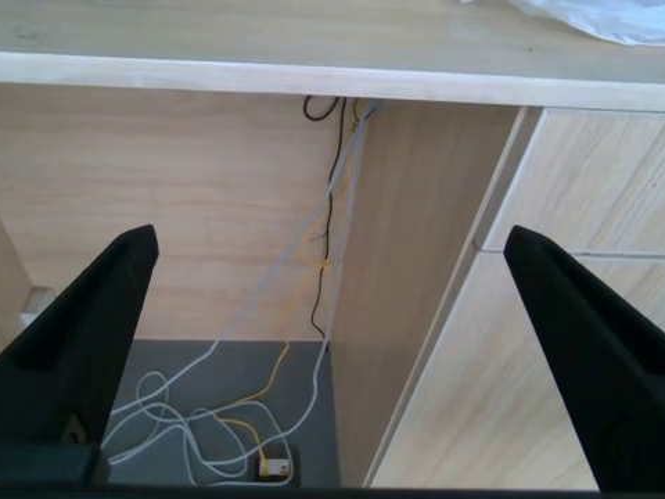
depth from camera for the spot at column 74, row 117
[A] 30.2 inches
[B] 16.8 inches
[A] 30.2 inches
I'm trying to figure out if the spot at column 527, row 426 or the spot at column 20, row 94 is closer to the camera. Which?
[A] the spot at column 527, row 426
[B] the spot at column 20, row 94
[A] the spot at column 527, row 426
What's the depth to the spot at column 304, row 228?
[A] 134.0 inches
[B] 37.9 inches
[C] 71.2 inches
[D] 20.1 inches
[B] 37.9 inches
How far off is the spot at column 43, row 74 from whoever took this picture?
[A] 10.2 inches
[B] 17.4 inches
[A] 10.2 inches
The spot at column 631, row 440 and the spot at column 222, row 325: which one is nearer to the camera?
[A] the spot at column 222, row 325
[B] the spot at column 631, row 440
[B] the spot at column 631, row 440
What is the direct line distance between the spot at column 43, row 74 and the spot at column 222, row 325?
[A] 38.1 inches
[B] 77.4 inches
[A] 38.1 inches
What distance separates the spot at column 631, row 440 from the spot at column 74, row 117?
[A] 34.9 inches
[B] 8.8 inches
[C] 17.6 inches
[A] 34.9 inches
